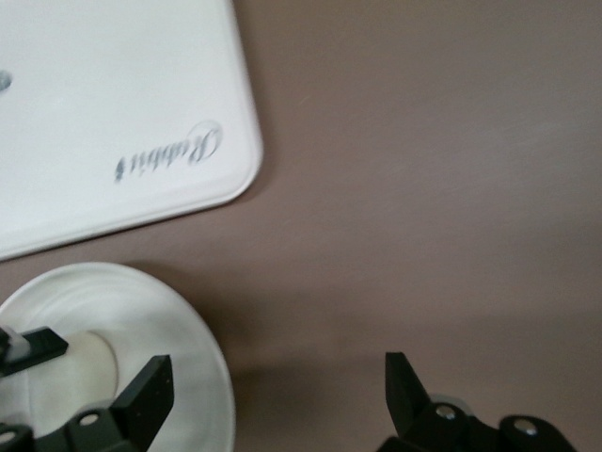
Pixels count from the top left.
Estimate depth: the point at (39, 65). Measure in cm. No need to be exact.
I'd estimate 27 centimetres.
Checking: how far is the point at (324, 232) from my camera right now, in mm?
It's roughly 243 millimetres from the lens.
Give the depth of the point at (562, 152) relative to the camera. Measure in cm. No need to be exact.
About 23 centimetres.
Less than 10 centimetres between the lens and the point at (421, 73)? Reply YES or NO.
NO.
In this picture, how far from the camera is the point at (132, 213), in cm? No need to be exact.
The camera is 26 centimetres from the point at (132, 213).
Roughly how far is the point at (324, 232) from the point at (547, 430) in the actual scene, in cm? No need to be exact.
Somewhere around 17 centimetres.
